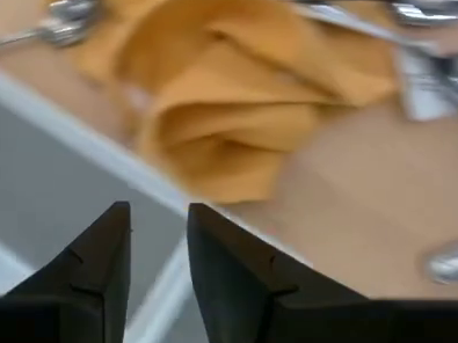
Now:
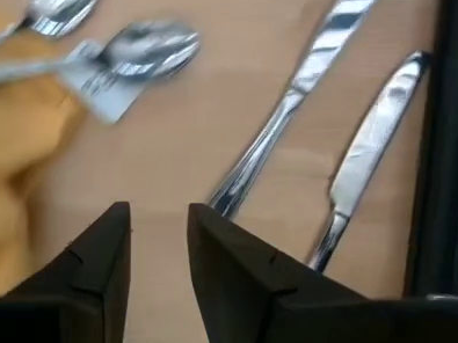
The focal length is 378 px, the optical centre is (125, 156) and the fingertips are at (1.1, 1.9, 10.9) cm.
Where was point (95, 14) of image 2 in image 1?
[453, 27]
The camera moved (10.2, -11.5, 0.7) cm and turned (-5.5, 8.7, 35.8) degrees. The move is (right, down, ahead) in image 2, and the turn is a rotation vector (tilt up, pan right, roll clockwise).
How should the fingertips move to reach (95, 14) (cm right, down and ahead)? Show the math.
Same point in image 1: (453, 27)
Lens distortion: small
Corrected for the turn = (453, 27) rotated by (5.5, -8.7, -35.8) degrees = (245, -147)
Shift in y = -147 - 14 = -161 px
Pixels from centre = -147 - 156 = -303 px
Depth = (focal length * move down - pixels from centre * move ahead) / shift = (378 * (-11.5) - (-303) * 0.7) / (-161) = (-4347 - (-212.1)) / (-161) = -4134.9 / (-161) = 25.7 cm
Right of the camera = (x - centre x) * depth / focal length = (95 - 125) * 25.7 / 378 = -2.0 cm
Down from the camera = (y - centre y) * depth / focal length = (14 - 156) * 25.7 / 378 = -9.7 cm
Offset = (right, down, depth) - fingertips = (-2.0, -9.7, 25.7) - (1.1, 1.9, 10.9) = (-3.1, -11.6, 14.8) cm
Would the fingertips close on that exact spot? no
